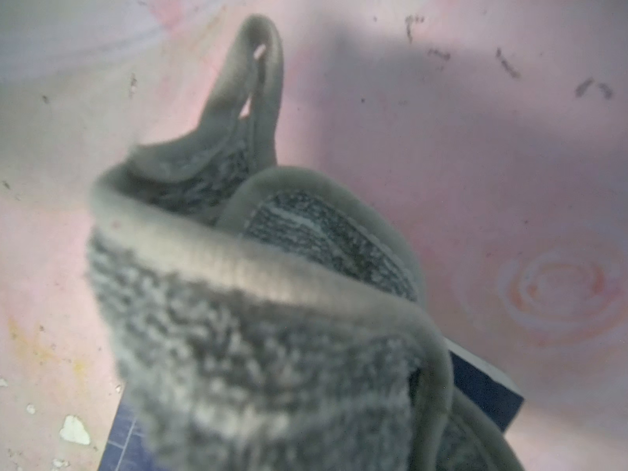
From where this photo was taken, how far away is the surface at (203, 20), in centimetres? 10.5 centimetres
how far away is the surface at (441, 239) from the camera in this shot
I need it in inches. 3.7 inches
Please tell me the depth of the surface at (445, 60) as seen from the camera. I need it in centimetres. 8.6 centimetres
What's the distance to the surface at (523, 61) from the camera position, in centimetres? 8.1 centimetres
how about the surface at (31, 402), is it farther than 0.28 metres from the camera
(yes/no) No
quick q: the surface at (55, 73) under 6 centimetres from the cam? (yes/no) No
